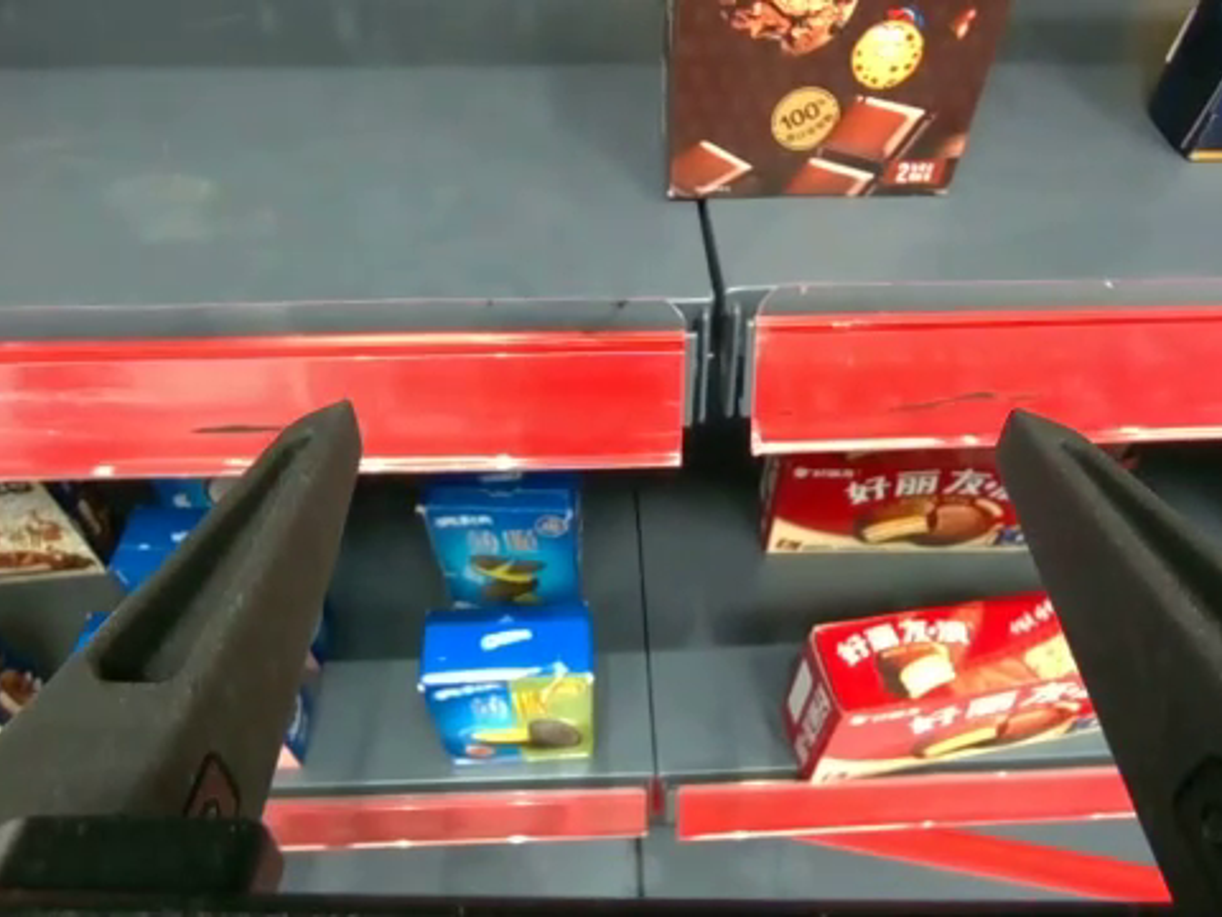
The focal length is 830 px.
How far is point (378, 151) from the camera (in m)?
0.28
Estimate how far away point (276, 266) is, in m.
0.24
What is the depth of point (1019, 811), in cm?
55.7
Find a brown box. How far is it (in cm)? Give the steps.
Position in the image: (818, 92)
Edge pixels: (668, 99), (976, 99)
Apparent size = 976 - 668 = 308 px
Physical size ~ 9.0 cm
Depth = focal length * physical size / apparent size = 830 * 9.0 / 308 = 24.3 cm
